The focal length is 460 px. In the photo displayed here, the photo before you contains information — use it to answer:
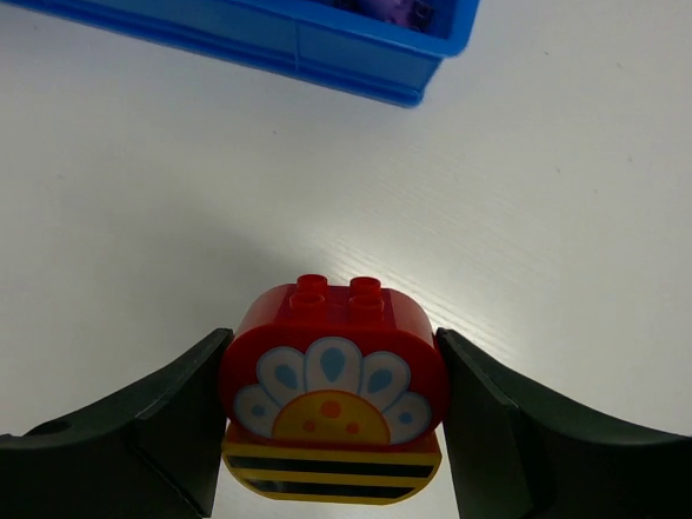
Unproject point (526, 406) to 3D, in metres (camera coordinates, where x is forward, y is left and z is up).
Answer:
(0.082, -0.032, -0.026)

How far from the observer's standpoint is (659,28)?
338 mm

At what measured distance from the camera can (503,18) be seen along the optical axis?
33.0 centimetres

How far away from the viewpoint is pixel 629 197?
0.331 meters

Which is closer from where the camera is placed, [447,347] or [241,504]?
[447,347]

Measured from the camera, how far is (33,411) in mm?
293

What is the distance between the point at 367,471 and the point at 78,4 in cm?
32.3

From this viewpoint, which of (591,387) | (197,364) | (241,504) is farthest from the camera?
(591,387)

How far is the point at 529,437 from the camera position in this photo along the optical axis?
7.3 cm

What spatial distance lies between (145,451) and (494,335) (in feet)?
0.919

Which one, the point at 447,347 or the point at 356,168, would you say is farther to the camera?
the point at 356,168

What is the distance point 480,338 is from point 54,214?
296 millimetres

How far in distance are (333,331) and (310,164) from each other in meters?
0.216

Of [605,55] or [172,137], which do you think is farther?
[605,55]

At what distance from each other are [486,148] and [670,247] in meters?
0.152

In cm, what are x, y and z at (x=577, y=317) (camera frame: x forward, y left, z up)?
(32.4, -16.3, -4.1)

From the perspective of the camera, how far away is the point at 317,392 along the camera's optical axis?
0.394ft

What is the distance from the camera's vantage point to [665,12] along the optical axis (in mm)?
339

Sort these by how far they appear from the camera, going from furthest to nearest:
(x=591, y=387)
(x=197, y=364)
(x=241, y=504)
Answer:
(x=591, y=387) > (x=241, y=504) > (x=197, y=364)

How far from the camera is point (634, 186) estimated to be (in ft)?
1.089

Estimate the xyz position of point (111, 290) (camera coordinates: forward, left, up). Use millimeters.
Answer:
(300, 154, -20)

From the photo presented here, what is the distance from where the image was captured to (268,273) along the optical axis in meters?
0.309

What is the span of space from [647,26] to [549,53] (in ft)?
0.256
